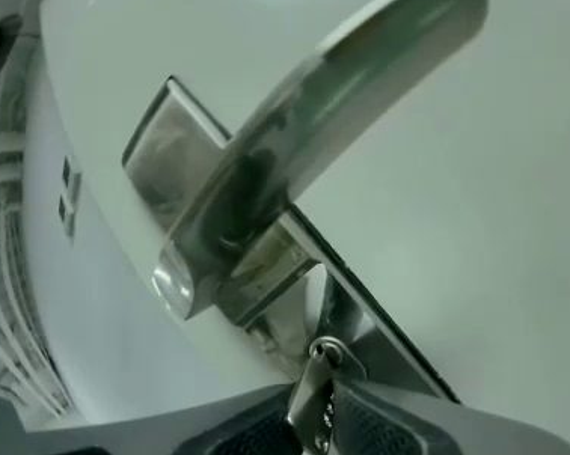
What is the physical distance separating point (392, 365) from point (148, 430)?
0.407 feet

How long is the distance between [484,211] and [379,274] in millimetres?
61

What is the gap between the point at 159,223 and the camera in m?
0.151

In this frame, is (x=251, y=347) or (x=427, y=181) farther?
(x=251, y=347)

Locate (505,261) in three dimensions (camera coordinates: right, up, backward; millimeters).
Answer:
(108, -12, -81)

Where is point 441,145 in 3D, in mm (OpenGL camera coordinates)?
(70, 41, -91)

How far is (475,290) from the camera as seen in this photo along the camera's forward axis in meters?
0.087

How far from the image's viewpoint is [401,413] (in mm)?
53

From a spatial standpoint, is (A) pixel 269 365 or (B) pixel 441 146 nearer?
(B) pixel 441 146

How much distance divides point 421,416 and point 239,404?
0.066 metres

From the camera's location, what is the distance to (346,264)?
0.110 metres

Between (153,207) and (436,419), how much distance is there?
0.188 meters

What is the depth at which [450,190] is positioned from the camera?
91 mm

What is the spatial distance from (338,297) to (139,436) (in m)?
0.099

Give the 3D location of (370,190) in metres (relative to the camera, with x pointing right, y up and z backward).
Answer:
(0.040, 0.019, -0.105)

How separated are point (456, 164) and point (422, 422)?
0.352ft

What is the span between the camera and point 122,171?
163 millimetres

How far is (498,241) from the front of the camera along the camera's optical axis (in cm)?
8.3

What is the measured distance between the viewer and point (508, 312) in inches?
3.15

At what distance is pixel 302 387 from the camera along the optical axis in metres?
0.087

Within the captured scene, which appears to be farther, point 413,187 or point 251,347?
point 251,347
